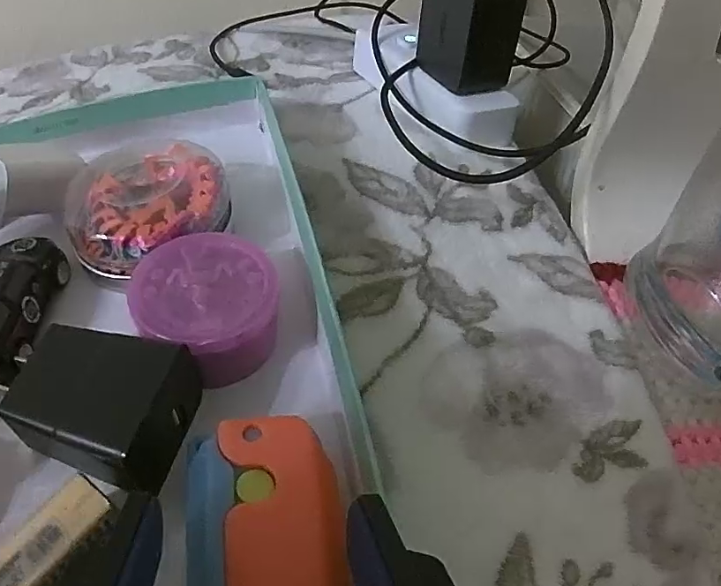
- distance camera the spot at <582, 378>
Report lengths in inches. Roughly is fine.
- The spot at <582, 378> sits about 8 in away.
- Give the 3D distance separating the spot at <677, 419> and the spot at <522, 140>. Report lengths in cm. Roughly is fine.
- They're about 19 cm apart.
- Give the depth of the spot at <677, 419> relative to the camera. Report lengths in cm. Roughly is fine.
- Roughly 20 cm from the viewpoint.
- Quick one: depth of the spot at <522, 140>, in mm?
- Its depth is about 318 mm.
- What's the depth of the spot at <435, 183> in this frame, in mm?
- 264 mm, roughly.
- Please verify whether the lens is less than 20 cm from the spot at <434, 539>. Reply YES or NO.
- YES
